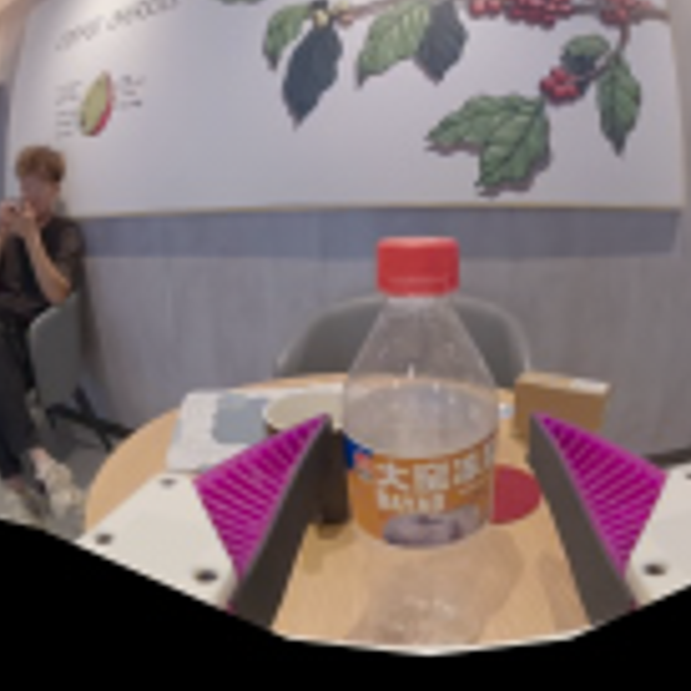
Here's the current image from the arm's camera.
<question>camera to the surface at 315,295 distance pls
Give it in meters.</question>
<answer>approx. 1.436 m</answer>
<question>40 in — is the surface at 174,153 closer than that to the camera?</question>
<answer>no</answer>
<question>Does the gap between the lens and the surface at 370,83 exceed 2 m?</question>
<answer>no</answer>
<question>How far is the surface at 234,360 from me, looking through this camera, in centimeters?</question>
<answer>approx. 158.9 cm</answer>
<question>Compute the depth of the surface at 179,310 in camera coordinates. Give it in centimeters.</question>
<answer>approx. 158.0 cm</answer>
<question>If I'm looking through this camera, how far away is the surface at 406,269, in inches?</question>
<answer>approx. 5.8 in</answer>
